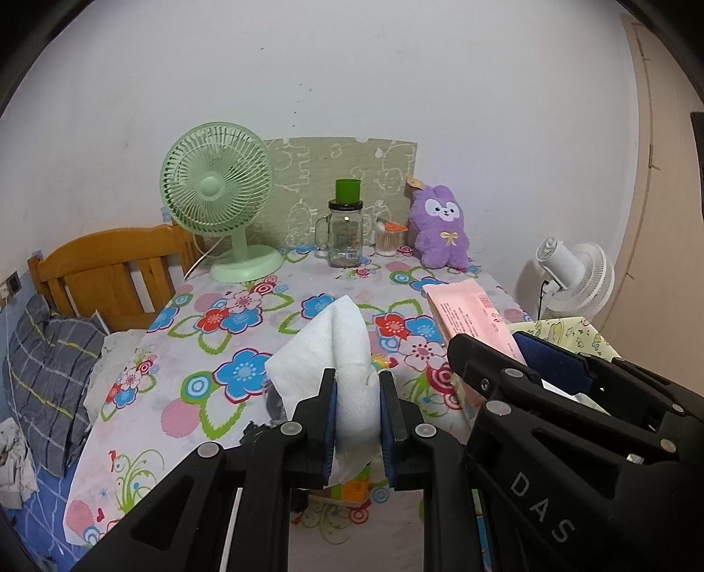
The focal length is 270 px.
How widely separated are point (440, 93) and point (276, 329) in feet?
2.17

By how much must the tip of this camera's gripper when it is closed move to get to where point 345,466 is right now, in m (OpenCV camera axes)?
(-0.004, 0.032, -0.031)

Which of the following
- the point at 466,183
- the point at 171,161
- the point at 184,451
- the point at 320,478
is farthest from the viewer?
the point at 466,183

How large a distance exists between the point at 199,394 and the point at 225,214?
297mm

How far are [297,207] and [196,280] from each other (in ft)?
0.98

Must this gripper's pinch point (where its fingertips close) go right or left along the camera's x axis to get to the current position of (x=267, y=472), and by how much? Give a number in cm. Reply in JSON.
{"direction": "left", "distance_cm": 2.2}

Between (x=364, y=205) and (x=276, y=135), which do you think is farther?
(x=364, y=205)

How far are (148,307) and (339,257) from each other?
25.99 inches

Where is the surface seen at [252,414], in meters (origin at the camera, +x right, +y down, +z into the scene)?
(-0.113, 0.118, 0.269)

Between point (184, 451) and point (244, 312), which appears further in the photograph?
point (244, 312)

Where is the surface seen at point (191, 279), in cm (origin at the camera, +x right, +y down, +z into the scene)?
(-36.8, -6.3, 52.9)

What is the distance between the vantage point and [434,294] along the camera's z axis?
0.16 meters

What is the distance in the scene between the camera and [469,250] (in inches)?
29.25

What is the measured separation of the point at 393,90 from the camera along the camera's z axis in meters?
0.48

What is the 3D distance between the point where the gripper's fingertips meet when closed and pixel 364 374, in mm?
28

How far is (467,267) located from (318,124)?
0.49 m

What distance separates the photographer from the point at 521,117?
1.698 ft

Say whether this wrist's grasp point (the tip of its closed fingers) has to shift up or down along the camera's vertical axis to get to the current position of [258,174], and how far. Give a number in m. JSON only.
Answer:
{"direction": "up", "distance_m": 0.257}

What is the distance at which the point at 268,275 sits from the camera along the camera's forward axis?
0.55 meters

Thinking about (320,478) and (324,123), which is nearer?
(320,478)

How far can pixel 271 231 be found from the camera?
2.142ft

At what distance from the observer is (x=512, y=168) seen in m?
0.61

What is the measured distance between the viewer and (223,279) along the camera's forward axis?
0.52 meters

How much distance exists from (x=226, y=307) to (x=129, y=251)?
0.47 metres

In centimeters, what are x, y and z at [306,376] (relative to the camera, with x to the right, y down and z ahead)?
(-2.4, 3.4, 13.1)

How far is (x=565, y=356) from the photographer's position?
99 millimetres

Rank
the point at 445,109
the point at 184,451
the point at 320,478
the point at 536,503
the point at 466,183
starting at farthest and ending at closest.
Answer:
the point at 466,183, the point at 445,109, the point at 184,451, the point at 320,478, the point at 536,503
